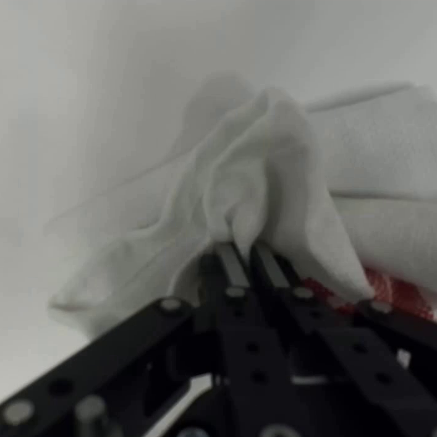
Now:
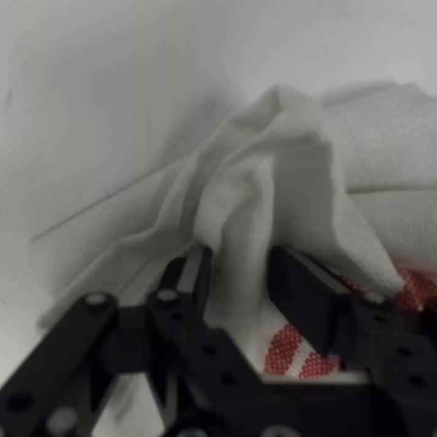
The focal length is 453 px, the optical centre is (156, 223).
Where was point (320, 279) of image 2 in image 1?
on the gripper
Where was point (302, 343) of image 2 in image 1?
out of view
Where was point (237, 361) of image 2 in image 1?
on the gripper
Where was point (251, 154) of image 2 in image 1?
moved
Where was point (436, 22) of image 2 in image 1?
out of view
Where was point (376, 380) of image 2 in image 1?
on the gripper
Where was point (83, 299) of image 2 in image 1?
on the gripper
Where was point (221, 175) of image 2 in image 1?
moved
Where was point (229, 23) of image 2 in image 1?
out of view
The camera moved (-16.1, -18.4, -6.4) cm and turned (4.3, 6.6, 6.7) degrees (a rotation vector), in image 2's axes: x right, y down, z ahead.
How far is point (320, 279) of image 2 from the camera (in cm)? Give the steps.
In image 1: it moves with the camera, so can't triangulate
Depth ≈ 13.6 cm
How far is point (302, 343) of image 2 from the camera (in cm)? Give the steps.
In image 1: out of view, so can't triangulate
Depth ≈ 16.2 cm
